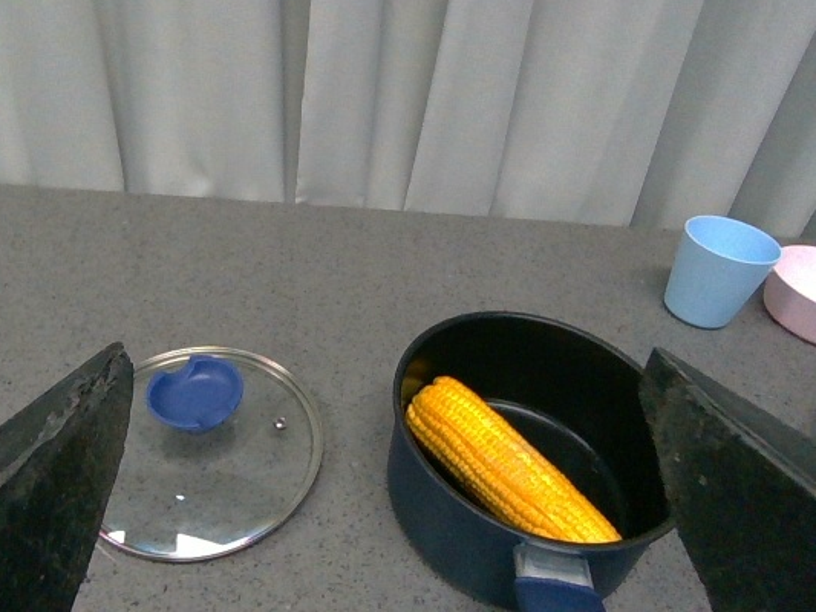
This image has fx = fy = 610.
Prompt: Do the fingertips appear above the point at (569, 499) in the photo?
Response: yep

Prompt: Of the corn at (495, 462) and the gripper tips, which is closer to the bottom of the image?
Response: the corn at (495, 462)

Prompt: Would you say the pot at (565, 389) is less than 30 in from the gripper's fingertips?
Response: yep

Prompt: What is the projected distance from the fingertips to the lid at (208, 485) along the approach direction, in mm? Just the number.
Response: 186

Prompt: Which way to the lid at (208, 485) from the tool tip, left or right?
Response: left

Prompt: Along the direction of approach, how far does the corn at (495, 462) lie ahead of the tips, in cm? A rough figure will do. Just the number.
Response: 17

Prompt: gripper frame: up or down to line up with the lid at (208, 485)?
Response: down

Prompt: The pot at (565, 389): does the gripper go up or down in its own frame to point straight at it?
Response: down

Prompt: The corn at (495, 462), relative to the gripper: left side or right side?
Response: right

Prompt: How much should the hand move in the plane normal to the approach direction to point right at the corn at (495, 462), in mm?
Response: right: 89 / down: 215

